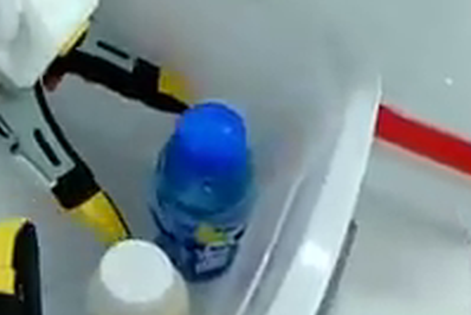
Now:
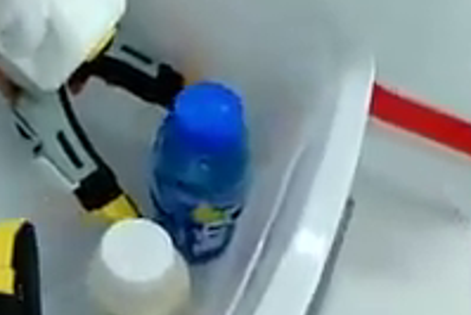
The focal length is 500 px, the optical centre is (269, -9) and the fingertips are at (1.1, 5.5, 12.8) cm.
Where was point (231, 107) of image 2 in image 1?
[234, 129]
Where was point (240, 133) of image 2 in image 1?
[242, 155]
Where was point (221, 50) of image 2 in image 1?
[224, 69]
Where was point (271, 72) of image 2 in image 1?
[274, 92]
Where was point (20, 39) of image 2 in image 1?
out of view
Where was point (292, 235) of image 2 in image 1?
[292, 260]
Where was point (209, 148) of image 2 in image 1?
[211, 169]
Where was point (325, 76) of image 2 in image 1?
[330, 97]
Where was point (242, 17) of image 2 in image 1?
[246, 36]
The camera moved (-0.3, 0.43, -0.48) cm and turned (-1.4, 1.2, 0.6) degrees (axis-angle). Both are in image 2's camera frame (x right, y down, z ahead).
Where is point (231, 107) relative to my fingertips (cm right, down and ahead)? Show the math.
Match in image 1: (234, 129)
Lens distortion: small
With the camera's turn undone = (234, 129) rotated by (1.4, -1.2, -0.6) degrees = (225, 117)
Parallax in y = 117 - 107 = 10 px
Pixels from centre = 117 - (-9) = 126 px
Depth = (focal length * move down - pixels from centre * move ahead) / parallax = (500 * 0.43 - 126 * (-0.48)) / 10 = (215 - (-60.48)) / 10 = 275.48 / 10 = 27.5 cm
Right of the camera: about -2.2 cm
Down from the camera: about 6.6 cm
From the fingertips = (right, down, depth) - fingertips = (-2.2, 6.6, 27.5) - (1.1, 5.5, 12.8) = (-3.3, 1.1, 14.7) cm
Between the fingers? no
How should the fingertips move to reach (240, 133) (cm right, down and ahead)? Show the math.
Match in image 1: (242, 155)
Lens distortion: small
With the camera's turn undone = (242, 155) rotated by (1.4, -1.2, -0.6) degrees = (233, 142)
Parallax in y = 142 - 133 = 9 px, too small to triangulate
Depth: about 27.5 cm
Right of the camera: about -1.7 cm
Down from the camera: about 8.1 cm
From the fingertips = (right, down, depth) - fingertips = (-1.7, 8.1, 27.5) - (1.1, 5.5, 12.8) = (-2.8, 2.6, 14.7) cm
Between the fingers? no
